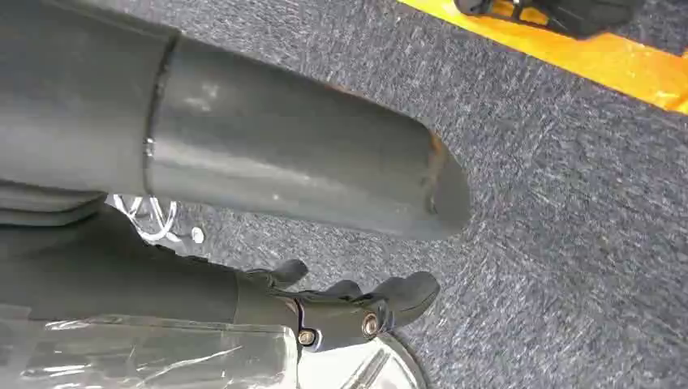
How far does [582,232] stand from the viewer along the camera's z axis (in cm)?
57.4

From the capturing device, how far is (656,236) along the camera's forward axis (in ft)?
1.732

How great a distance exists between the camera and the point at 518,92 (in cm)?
58.8

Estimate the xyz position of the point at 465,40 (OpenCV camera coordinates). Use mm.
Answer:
(213, -278, 616)

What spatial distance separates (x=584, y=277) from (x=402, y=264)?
0.321 metres

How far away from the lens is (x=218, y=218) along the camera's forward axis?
3.226ft

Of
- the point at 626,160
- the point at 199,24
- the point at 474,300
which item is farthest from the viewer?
the point at 199,24

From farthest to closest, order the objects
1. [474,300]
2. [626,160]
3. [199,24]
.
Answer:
[199,24]
[474,300]
[626,160]

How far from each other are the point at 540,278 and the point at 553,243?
0.220ft

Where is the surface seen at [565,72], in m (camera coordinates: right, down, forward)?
(0.351, -0.199, 0.554)

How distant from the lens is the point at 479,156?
632mm

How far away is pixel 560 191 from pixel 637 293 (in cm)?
19.6

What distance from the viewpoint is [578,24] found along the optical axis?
1.704 ft

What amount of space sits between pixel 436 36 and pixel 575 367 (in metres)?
0.640

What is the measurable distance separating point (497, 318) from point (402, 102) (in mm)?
453

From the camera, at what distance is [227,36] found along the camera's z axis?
87.0 centimetres

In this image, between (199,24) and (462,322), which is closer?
(462,322)

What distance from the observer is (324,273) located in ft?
2.743

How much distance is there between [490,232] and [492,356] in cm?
24.9

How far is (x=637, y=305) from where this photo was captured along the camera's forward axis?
0.553 metres

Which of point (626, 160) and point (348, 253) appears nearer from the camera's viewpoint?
point (626, 160)

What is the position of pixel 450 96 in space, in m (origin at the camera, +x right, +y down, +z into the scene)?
(0.194, -0.185, 0.641)
